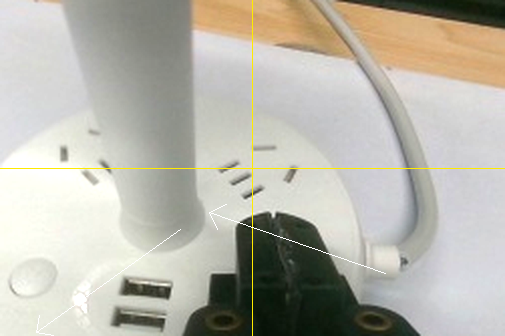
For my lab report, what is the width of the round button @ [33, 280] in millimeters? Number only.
13
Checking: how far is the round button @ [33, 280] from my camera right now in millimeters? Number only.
116
